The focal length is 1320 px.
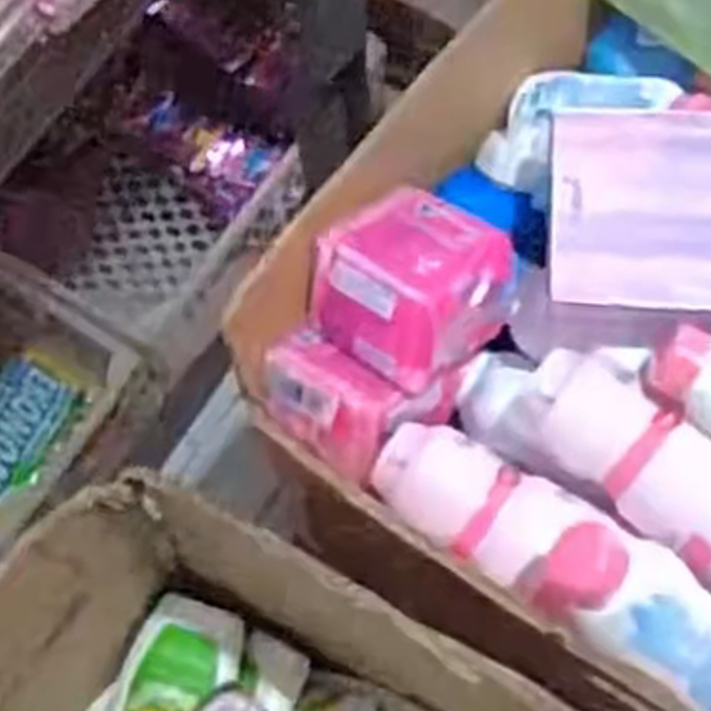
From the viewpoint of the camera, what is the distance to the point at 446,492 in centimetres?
64.0

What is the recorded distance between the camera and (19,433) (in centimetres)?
127.1

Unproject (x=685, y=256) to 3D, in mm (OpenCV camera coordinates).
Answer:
(154, -47, 623)

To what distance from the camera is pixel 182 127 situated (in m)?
1.37

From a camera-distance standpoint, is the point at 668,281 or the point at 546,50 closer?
the point at 668,281

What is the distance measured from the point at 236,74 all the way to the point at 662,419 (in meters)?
0.84

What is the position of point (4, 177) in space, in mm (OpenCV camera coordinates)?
(-362, -184, 1333)

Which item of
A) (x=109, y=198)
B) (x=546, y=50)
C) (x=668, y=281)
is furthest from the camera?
(x=109, y=198)

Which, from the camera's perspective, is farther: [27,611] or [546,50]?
[546,50]

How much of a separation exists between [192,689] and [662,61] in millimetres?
455

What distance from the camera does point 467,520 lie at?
0.64 m

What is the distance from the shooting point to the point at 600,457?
0.63 m

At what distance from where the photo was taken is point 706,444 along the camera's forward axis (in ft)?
2.02

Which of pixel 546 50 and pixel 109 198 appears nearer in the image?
pixel 546 50

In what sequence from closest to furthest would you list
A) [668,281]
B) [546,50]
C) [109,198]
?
1. [668,281]
2. [546,50]
3. [109,198]

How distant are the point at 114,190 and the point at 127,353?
261mm

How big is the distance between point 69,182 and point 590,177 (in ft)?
2.73

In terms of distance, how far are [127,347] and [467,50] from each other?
566 millimetres

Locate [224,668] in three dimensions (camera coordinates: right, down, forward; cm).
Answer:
(-7.5, 17.8, 76.5)

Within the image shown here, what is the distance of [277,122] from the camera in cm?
135.0

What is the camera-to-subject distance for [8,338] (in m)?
1.30

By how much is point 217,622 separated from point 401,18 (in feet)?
2.05

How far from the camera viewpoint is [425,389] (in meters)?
0.66
